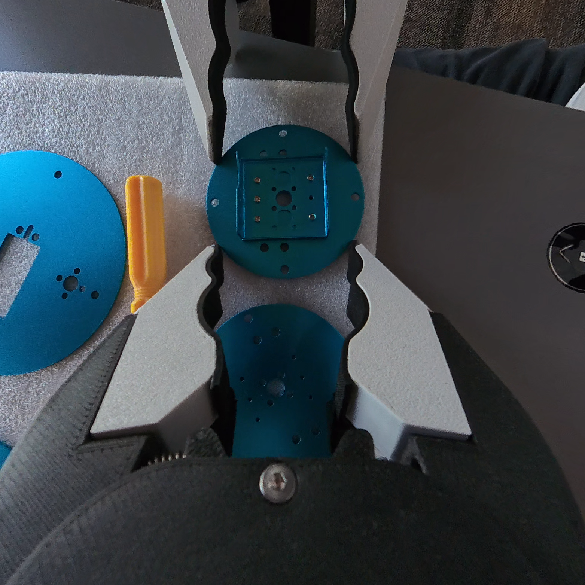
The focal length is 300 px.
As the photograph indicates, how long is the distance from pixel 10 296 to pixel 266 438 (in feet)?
0.502

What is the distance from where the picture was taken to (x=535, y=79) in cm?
28.9

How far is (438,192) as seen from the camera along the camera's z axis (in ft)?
0.508

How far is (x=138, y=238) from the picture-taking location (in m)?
0.140

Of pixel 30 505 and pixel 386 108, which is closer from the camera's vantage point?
pixel 30 505

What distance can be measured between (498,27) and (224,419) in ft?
4.283

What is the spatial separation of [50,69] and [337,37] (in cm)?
102.4

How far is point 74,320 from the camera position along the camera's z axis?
0.507 feet

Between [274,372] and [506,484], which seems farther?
[274,372]

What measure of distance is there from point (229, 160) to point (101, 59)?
4.11 inches

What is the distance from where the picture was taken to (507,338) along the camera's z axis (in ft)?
0.494

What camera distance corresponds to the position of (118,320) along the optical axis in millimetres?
155

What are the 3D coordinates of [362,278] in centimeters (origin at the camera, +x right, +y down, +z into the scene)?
(2.4, -0.5, 10.6)

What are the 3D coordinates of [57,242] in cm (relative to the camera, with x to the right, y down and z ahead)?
(-12.5, -2.7, 15.7)

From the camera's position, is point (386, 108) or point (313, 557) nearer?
point (313, 557)

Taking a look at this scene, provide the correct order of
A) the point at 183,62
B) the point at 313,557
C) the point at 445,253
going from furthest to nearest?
1. the point at 445,253
2. the point at 183,62
3. the point at 313,557

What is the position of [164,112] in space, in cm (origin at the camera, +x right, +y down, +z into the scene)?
(-7.2, -10.1, 16.0)

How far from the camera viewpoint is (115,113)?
0.161m

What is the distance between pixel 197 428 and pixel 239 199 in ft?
0.366

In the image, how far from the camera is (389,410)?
0.067 metres

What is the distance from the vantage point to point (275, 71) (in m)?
0.161

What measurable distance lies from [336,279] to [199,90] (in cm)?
10.7

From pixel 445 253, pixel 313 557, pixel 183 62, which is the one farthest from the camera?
pixel 445 253
